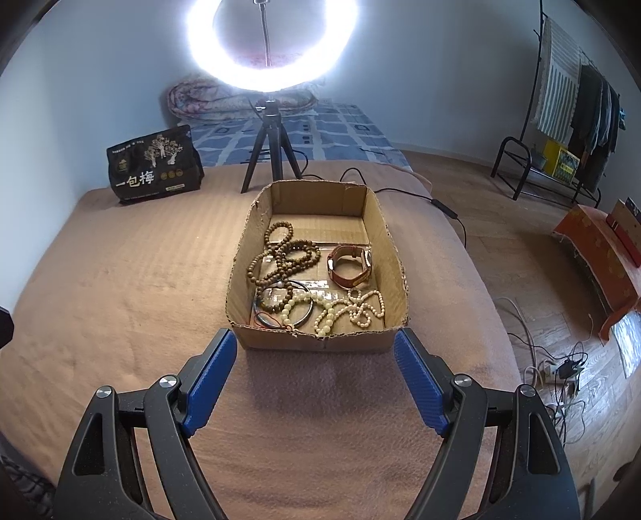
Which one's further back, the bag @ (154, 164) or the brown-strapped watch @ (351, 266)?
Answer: bag
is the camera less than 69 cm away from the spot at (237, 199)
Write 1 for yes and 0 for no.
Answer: 1
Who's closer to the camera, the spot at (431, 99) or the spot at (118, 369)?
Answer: spot at (118, 369)
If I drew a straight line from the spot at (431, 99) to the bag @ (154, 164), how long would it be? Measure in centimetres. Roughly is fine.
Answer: 171
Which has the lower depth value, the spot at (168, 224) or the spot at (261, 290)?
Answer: spot at (261, 290)
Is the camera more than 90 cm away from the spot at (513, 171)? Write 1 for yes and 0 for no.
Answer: 1
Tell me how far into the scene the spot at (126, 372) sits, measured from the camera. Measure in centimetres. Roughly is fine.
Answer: 21
